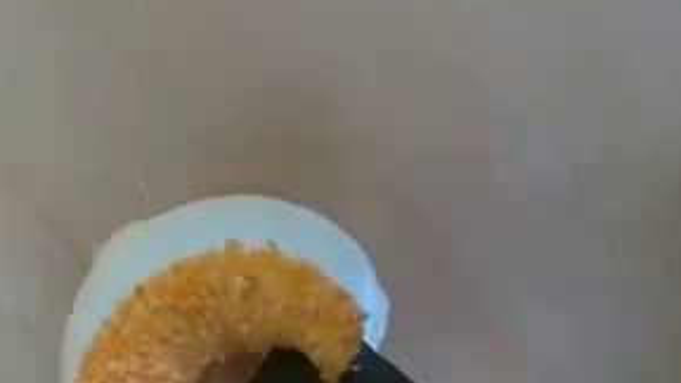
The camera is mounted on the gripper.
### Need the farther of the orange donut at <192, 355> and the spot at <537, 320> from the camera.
the spot at <537, 320>

